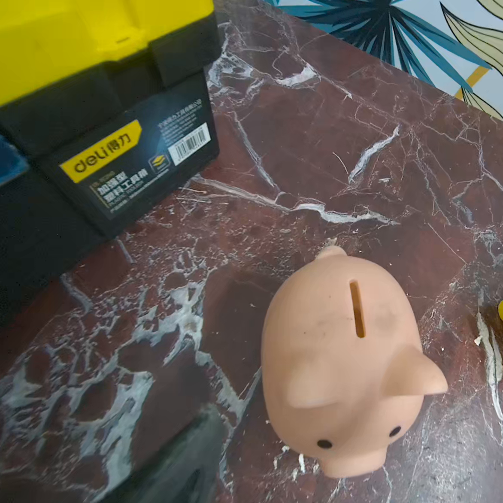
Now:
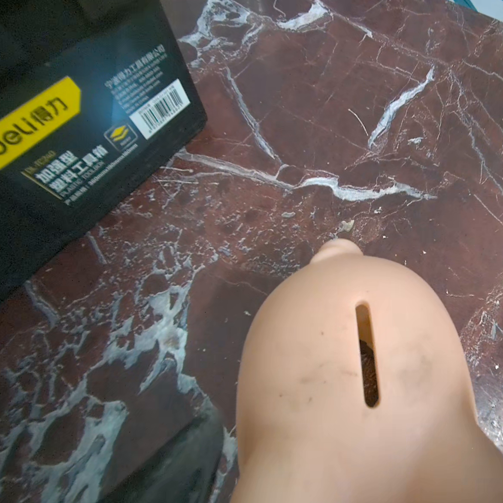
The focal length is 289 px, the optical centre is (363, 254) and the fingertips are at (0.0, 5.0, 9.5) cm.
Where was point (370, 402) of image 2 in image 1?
[359, 335]
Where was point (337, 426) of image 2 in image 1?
[341, 347]
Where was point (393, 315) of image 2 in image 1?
[373, 288]
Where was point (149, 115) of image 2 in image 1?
[181, 147]
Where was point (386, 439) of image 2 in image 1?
[369, 356]
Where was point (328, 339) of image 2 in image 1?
[334, 300]
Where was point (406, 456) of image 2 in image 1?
[380, 367]
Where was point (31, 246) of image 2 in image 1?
[77, 245]
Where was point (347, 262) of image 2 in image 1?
[341, 259]
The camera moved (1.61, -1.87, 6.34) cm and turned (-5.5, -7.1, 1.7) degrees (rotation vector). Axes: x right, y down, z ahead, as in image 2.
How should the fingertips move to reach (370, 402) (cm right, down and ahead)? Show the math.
In image 1: (359, 335)
Lens distortion: small
Without the rotation = (359, 335) rotated by (5.5, 7.1, -1.7) degrees = (397, 306)
Shift in y = 306 - 402 = -96 px
Pixels from centre = 306 - 254 = 52 px
Depth = (focal length × move down - pixels from centre × move ahead) / shift = (289 × (-1.87) - 52 × 6.34) / (-96) = (-540.43 - 329.68) / (-96) = -870.11 / (-96) = 9.1 cm
Right of the camera ≈ 0.2 cm
Down from the camera ≈ 4.4 cm
From the fingertips = (right, down, depth) - fingertips = (0.2, 4.4, 9.1) - (0.0, 5.0, 9.5) = (0.2, -0.6, -0.4) cm
Between the fingers? yes
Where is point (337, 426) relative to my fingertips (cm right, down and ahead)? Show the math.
In image 1: (341, 347)
Lens distortion: small
Without the rotation = (341, 347) rotated by (5.5, 7.1, -1.7) degrees = (379, 317)
Shift in y = 317 - 426 = -109 px
Pixels from centre = 317 - 254 = 63 px
Depth = (focal length × move down - pixels from centre × move ahead) / shift = (289 × (-1.87) - 63 × 6.34) / (-109) = (-540.43 - 399.42) / (-109) = -939.85 / (-109) = 8.6 cm
Right of the camera ≈ -0.8 cm
Down from the camera ≈ 4.8 cm
From the fingertips = (right, down, depth) - fingertips = (-0.8, 4.8, 8.6) - (0.0, 5.0, 9.5) = (-0.8, -0.2, -0.9) cm
Between the fingers? yes
